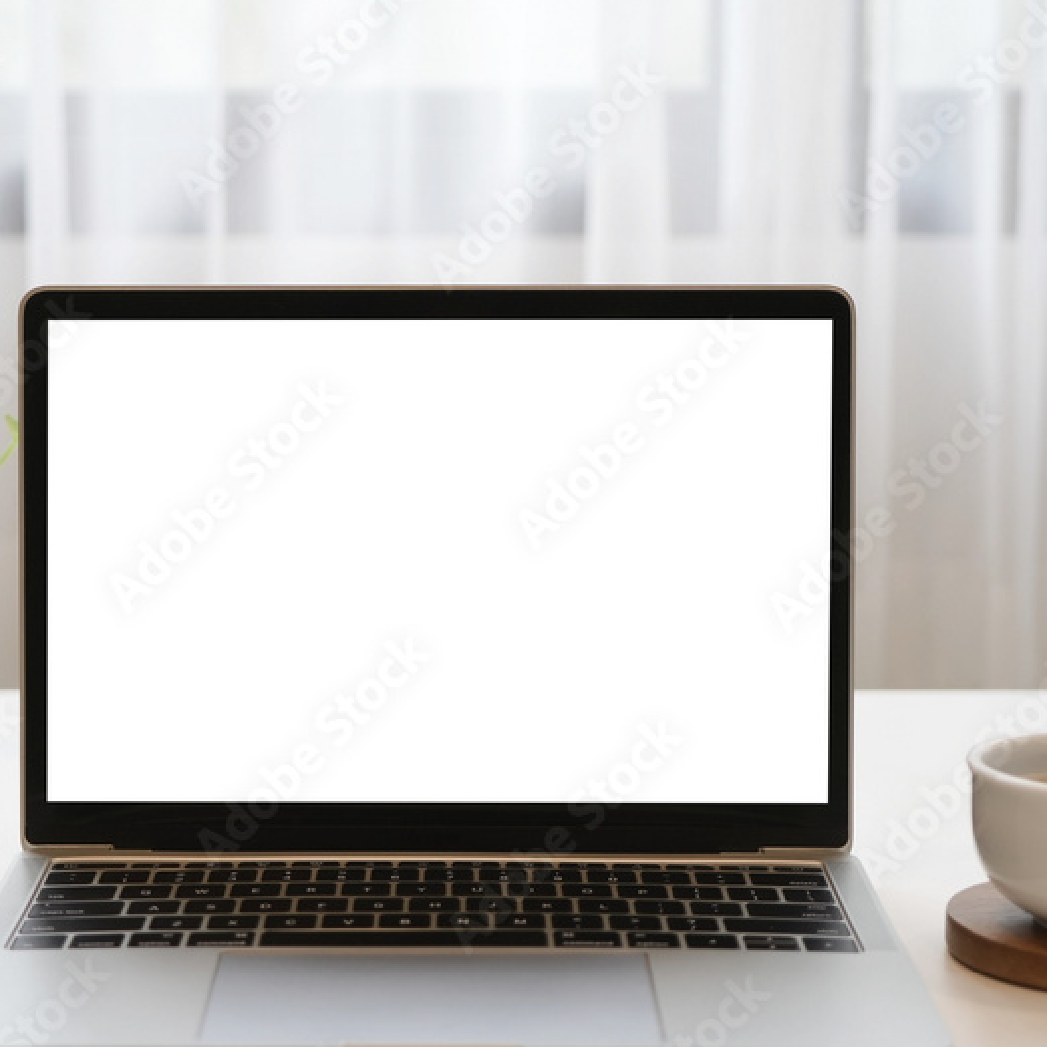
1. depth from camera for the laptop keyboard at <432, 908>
About 78.4 cm.
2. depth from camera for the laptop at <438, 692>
About 83.5 cm.
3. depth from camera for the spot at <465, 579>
About 83.8 cm.
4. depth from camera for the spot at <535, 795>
About 83.0 cm.
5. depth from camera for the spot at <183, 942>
About 75.9 cm.
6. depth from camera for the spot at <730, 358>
About 83.7 cm.
